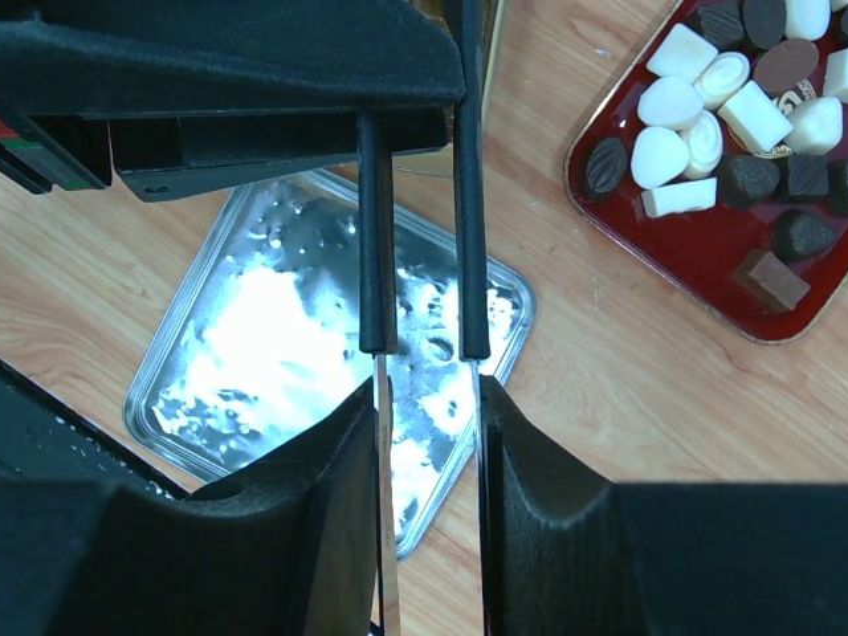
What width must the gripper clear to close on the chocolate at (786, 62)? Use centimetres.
2.4 cm
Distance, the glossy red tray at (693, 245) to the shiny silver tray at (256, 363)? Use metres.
0.263 m
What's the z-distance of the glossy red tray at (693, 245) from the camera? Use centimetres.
33.1 cm
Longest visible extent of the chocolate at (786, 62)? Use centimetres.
3.6 cm
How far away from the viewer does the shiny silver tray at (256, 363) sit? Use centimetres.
33.0 cm
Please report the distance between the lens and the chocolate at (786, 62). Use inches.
12.3 in
